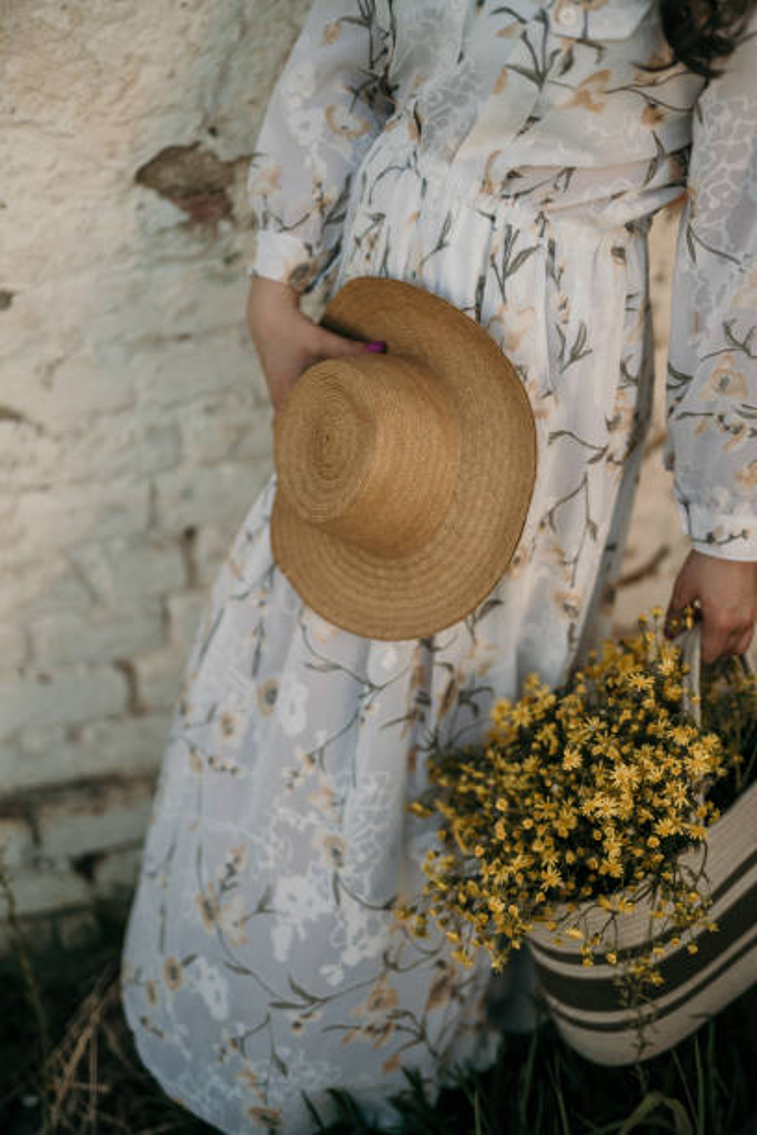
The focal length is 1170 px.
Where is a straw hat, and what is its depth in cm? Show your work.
Position in the image: (401, 466)
Opposite edges: (383, 637), (423, 292)
Size in the image = √((423 - 383)² + (637 - 292)²) = 347 px
Real size ≈ 34.0 cm
Depth = focal length · real size / size in the image = 1170 · 34.0 / 347 = 114.6 cm
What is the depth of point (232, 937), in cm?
134.7
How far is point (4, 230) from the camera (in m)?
1.39
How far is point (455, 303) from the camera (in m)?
1.17
